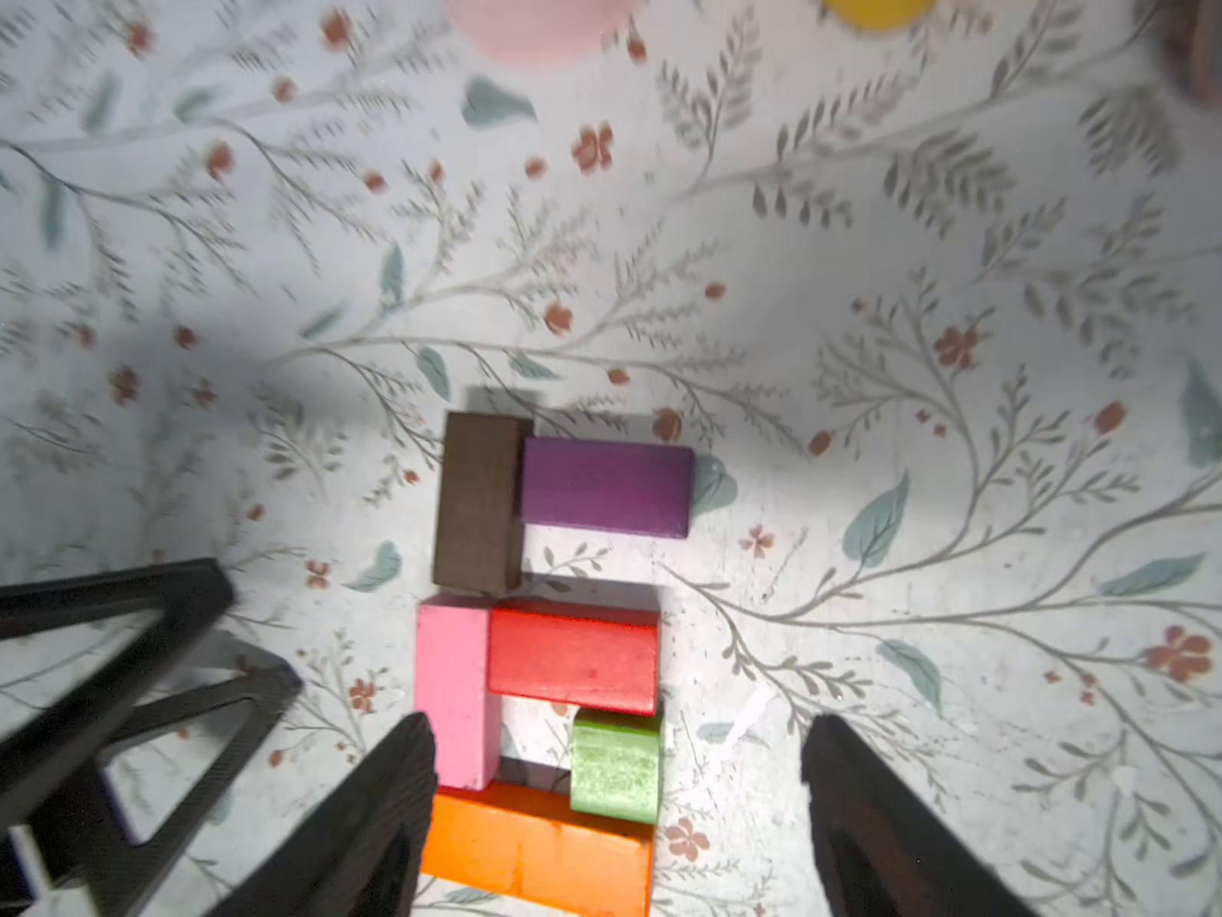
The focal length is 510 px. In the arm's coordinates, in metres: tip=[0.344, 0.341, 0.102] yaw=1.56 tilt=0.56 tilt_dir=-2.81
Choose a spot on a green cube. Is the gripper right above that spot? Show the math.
Green cube: at (614, 768)
Where the gripper would land: (682, 618)
Offset right in the image ≈ -0.023 m
Offset up in the image ≈ -0.045 m
Image right, in the arm's axes = (cos(yaw), sin(yaw)) = (cos(1.56), sin(1.56)) = (0.011, 1.000)
Image up, in the arm's axes = (-sin(yaw), cos(yaw)) = (-1.000, 0.011)
Move = offset right * image right + offset up * image up = -0.023 * (0.011, 1.000) + (-0.045) * (-1.000, 0.011) = (0.045, -0.023) m
Goal = tip + move = (0.344, 0.341) + (0.045, -0.023) = (0.389, 0.318) m
Distance to move = sqrt(0.045^2 + (-0.023)^2) = 0.051 m
Lined up (within 0.02 m)? 0.051 >= 0.02, so no
